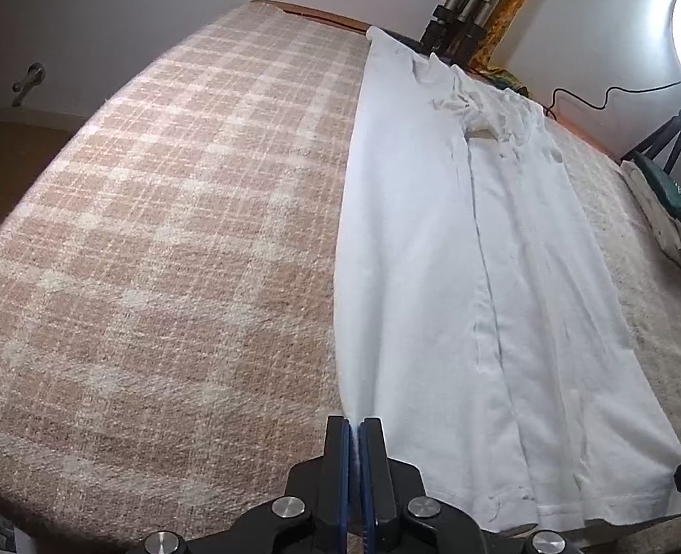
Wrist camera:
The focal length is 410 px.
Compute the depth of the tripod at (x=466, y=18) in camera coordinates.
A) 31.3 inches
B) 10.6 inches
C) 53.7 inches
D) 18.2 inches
D) 18.2 inches
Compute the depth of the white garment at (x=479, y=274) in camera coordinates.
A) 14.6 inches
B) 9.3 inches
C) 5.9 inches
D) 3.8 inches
B) 9.3 inches
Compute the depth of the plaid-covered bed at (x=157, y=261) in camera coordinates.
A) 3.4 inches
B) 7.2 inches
B) 7.2 inches
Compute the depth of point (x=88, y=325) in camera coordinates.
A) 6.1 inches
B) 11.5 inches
A) 6.1 inches
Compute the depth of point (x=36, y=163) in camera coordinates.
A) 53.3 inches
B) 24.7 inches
B) 24.7 inches
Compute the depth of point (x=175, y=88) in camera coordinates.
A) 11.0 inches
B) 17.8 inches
A) 11.0 inches
